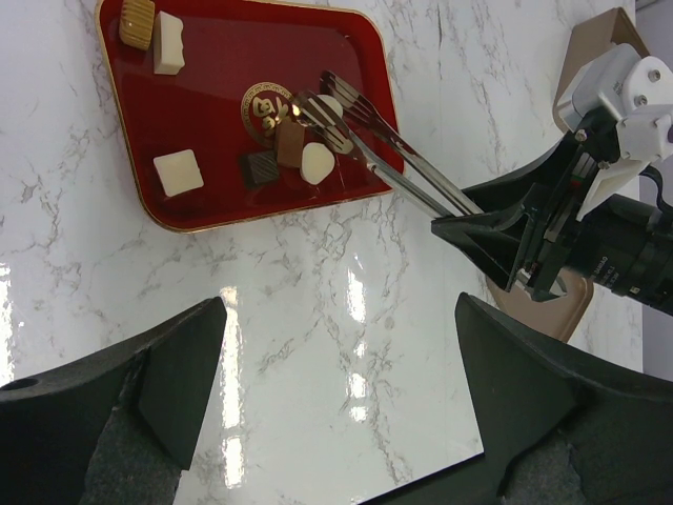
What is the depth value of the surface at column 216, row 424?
12.4 in

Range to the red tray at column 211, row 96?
12.4 in

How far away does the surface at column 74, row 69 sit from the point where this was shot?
10.5 in

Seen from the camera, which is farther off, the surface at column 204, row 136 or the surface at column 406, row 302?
The surface at column 406, row 302

